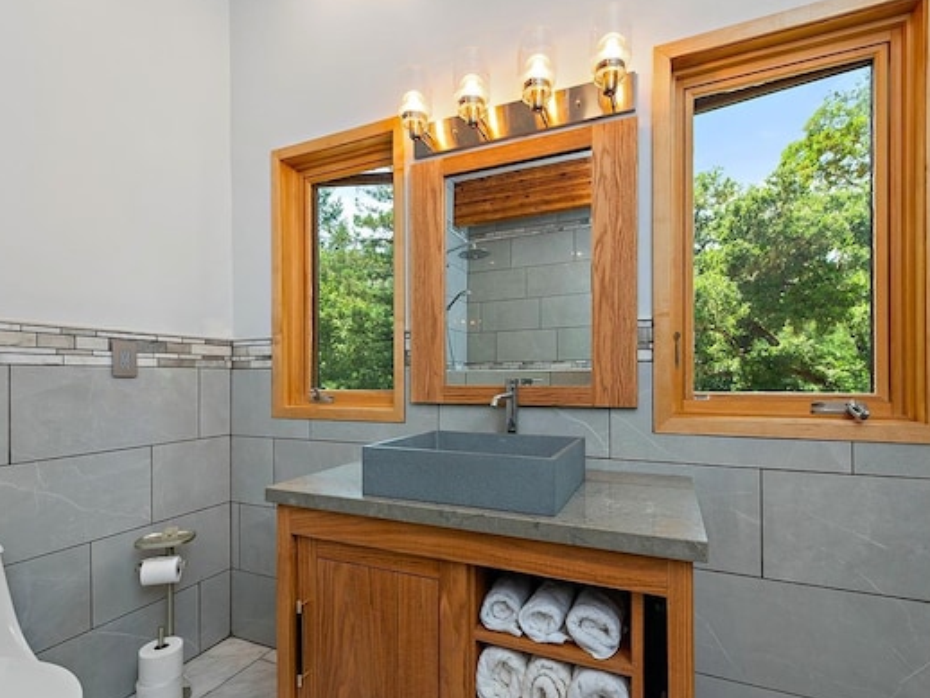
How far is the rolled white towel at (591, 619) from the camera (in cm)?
104.7
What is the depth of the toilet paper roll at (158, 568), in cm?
165.6
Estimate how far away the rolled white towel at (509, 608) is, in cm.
114.3
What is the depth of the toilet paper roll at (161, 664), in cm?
162.7
